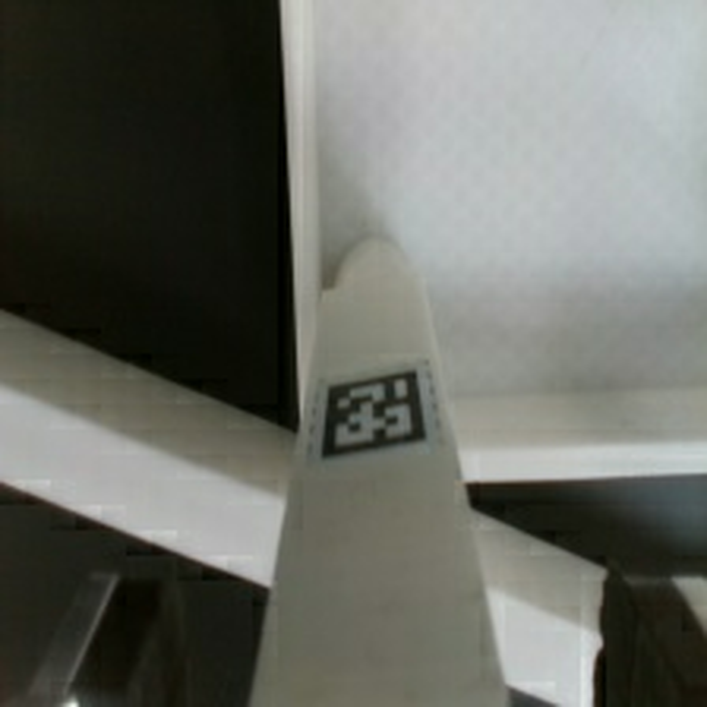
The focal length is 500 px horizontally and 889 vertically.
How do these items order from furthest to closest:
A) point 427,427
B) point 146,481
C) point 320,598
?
point 146,481
point 427,427
point 320,598

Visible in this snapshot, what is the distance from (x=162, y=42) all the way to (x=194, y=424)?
0.073 m

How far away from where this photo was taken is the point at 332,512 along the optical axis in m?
0.084

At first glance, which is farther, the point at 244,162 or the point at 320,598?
the point at 244,162

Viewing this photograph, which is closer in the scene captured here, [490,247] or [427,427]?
[427,427]

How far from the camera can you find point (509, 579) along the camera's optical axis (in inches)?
6.97

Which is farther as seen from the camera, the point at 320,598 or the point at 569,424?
the point at 569,424

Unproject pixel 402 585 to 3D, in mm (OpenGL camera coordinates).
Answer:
(6, -19, -71)

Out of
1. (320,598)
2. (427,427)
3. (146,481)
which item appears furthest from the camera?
(146,481)

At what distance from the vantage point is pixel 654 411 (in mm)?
184

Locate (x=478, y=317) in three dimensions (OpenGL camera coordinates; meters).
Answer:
(0.044, 0.006, -0.181)

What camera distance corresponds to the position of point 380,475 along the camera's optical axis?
3.49 inches

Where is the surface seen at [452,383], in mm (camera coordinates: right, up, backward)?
(35, -8, -186)

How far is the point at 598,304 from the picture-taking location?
18.0cm

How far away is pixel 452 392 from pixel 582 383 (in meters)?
0.048

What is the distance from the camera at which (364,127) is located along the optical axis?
0.169 meters

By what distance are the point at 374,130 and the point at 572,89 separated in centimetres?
6.6

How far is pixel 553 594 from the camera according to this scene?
181 millimetres

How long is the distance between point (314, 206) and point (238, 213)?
29 millimetres

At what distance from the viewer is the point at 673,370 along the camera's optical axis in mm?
185

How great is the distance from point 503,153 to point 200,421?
11.7 centimetres

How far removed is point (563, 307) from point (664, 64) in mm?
54

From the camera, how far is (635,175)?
0.564ft
